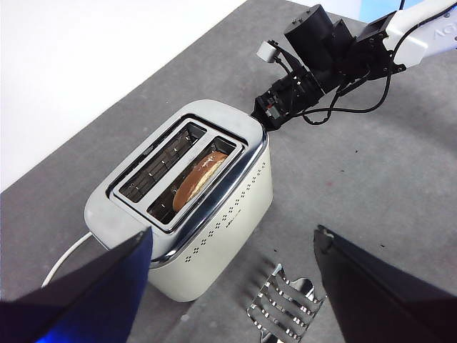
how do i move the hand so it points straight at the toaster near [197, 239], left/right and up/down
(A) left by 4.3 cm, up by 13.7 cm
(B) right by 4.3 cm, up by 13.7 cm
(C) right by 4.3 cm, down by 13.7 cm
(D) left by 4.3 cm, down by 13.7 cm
(D)
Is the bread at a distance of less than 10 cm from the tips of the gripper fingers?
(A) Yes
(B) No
(B)
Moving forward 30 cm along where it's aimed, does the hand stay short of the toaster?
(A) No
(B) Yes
(A)
